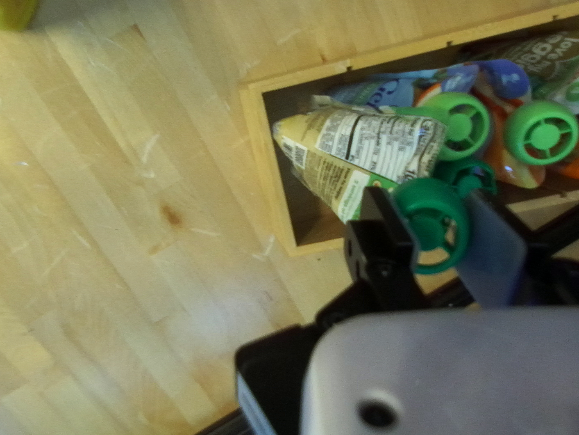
Depth reading at pixel x=167, y=137? It's roughly 32.2 cm from the lens.
Compare pixel x=333, y=65 with pixel x=521, y=263: which one is closer to the camera? Pixel x=521, y=263 is closer.
Compute the norm of the vector from pixel x=167, y=137 to the box seen at x=266, y=164. It's about 8.5 cm.
quick check: pixel x=183, y=210 or pixel x=498, y=121 closer to cam? Pixel x=498, y=121 is closer to the camera.
For this image, is the camera closer to pixel x=521, y=193 or not, when compared with pixel x=345, y=298? no
Please determine how far apart pixel x=333, y=65 and pixel x=521, y=263 are. It's about 18.3 cm.
From the camera, how far is the box seen at x=266, y=164? Close to 29.8 cm.
